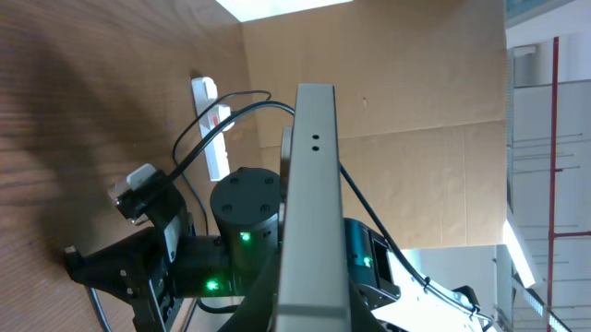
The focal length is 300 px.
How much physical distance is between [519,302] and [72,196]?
4.277 m

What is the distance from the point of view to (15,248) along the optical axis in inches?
9.43

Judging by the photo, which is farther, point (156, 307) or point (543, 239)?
point (543, 239)

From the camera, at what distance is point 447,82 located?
0.895 metres

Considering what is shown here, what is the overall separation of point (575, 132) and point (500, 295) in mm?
1990

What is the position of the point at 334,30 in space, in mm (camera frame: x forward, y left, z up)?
(918, -113, 416)

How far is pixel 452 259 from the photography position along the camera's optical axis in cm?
346.2

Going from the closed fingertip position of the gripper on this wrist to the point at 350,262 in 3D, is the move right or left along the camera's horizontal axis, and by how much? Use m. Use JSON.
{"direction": "right", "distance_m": 0.044}

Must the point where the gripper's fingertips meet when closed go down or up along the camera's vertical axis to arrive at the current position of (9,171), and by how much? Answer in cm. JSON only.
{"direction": "up", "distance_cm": 3.0}

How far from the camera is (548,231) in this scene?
2.877m

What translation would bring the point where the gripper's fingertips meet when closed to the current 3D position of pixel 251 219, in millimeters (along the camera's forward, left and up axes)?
(104, 30, -2)

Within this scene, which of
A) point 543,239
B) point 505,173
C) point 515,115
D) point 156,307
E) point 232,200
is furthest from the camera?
point 543,239

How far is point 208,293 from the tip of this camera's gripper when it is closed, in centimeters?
19.4

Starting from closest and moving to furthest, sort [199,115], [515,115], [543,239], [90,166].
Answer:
1. [90,166]
2. [199,115]
3. [515,115]
4. [543,239]

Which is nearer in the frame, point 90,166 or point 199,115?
point 90,166

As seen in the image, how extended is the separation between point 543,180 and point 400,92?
2.752 metres

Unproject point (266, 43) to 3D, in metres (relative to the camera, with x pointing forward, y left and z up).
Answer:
(0.962, 0.101, 0.394)

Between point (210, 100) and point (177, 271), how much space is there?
400 millimetres

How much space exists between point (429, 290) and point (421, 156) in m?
0.716

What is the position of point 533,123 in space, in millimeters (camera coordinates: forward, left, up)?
(2696, -2138, 392)

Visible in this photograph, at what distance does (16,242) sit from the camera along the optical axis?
241 mm

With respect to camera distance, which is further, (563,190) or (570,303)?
(570,303)

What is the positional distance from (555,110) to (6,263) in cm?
353.6

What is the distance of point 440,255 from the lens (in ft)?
11.395

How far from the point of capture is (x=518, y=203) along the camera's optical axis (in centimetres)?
287.4

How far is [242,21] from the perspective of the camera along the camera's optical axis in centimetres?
96.1

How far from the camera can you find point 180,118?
52.6 cm
